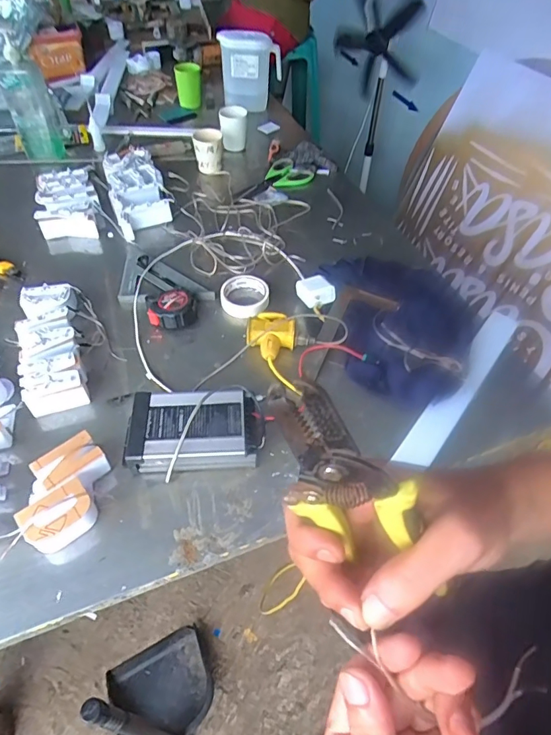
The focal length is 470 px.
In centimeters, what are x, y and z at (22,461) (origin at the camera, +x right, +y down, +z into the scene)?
(-37.7, 13.9, 69.7)

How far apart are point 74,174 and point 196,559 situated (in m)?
0.982

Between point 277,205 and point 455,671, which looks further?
point 277,205

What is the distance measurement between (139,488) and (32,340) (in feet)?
1.057

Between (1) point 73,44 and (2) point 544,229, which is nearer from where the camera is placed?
(2) point 544,229

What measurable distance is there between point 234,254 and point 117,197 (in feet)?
1.050

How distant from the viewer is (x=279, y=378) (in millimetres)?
768

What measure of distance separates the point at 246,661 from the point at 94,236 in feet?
3.608

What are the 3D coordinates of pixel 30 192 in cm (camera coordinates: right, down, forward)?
(-57.8, -41.1, 110.1)

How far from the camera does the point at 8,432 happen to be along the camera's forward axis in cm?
68.6

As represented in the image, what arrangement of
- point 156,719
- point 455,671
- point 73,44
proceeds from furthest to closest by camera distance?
1. point 73,44
2. point 156,719
3. point 455,671

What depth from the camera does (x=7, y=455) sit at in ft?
2.248

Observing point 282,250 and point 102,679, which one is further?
point 102,679

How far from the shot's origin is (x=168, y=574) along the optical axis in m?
0.582

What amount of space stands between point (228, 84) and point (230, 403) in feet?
4.364

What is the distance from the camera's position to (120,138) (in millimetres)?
1415

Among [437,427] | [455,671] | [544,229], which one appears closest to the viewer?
[455,671]

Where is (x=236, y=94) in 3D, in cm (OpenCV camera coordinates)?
(-13.2, -91.5, 157.2)

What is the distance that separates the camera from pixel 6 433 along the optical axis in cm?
68.3

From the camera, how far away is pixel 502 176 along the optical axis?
1.648 metres

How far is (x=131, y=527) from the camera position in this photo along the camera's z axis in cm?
61.4

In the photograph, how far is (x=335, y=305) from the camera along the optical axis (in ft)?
2.856

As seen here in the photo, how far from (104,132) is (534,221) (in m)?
1.368
